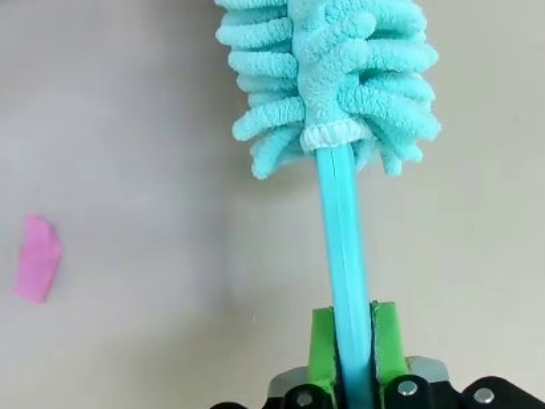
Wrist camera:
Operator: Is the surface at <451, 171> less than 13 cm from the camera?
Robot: no
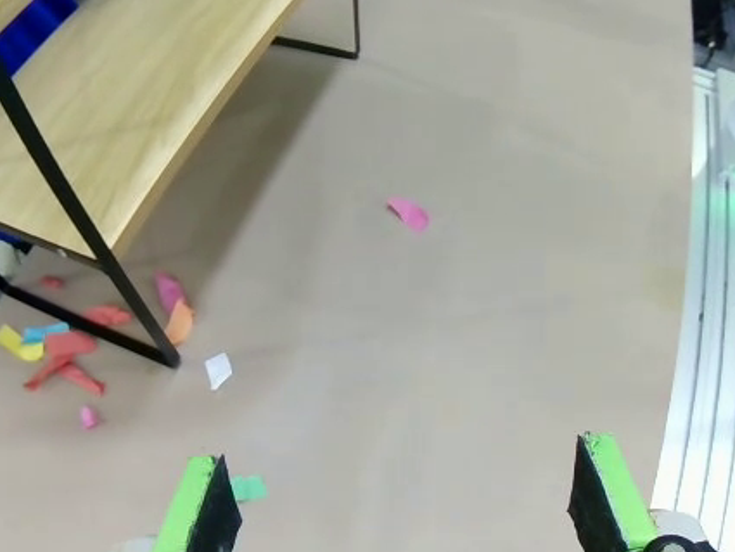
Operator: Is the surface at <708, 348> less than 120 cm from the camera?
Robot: yes
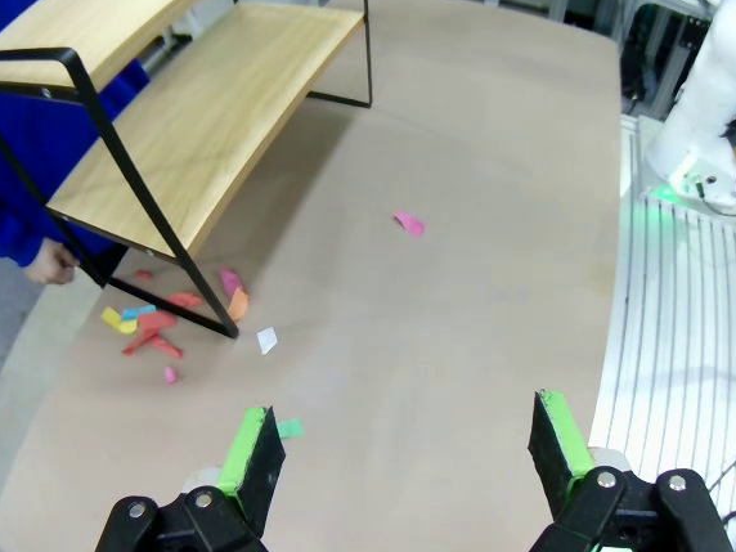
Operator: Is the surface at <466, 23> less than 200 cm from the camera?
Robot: yes
